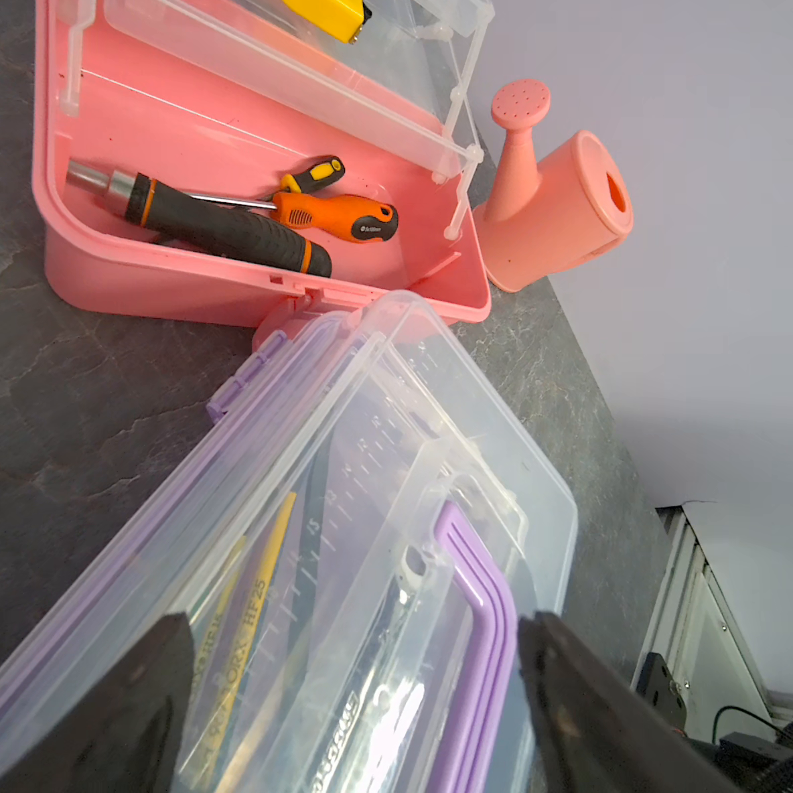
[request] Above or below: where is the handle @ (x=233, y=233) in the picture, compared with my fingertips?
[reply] above
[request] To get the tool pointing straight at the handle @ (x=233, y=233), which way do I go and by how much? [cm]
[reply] left by 6 centimeters, up by 5 centimeters
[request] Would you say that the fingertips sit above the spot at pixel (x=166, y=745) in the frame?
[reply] yes
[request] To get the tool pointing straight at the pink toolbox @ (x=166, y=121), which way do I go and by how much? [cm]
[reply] left by 11 centimeters, up by 10 centimeters
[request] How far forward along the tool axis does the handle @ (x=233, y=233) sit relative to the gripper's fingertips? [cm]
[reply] 20 centimeters
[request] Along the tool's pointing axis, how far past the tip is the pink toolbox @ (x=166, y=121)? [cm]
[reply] 26 centimeters
